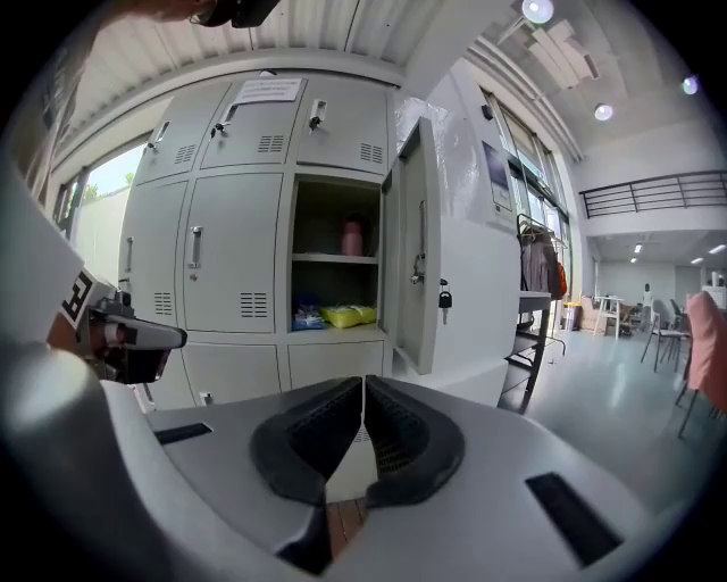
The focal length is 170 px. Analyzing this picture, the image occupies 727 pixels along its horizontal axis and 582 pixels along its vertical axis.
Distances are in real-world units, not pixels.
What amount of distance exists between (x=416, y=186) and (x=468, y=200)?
1143 millimetres

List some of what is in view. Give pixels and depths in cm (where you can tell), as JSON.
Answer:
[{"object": "clothes rack", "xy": [534, 256]}, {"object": "pink bottle", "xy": [353, 240], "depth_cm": 57.4}, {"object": "yellow bag", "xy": [350, 315], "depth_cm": 50.7}, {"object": "grey locker bank", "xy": [217, 229], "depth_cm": 35.6}, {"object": "padlock", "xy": [443, 299], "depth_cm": 24.5}]

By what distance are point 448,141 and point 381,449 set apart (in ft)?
5.509

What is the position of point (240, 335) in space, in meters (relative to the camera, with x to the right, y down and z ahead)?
(-0.304, 0.109, 0.381)

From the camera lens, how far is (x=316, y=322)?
463 mm

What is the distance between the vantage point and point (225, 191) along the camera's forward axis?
350 millimetres

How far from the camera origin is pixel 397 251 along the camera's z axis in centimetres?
33.7

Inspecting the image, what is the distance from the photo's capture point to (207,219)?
34.6 cm

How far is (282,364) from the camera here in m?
0.410

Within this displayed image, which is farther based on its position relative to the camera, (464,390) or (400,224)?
(464,390)

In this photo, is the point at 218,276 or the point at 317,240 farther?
the point at 317,240

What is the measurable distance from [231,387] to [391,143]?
86.2cm

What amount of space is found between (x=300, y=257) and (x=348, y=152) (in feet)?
1.087

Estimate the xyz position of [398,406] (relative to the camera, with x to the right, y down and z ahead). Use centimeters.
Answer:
(1.8, 5.4, 7.3)

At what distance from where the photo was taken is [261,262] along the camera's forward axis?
39.0 centimetres

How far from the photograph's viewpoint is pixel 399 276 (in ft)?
1.065

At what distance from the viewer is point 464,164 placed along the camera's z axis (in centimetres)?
101.7

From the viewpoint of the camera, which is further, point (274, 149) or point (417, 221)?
point (274, 149)
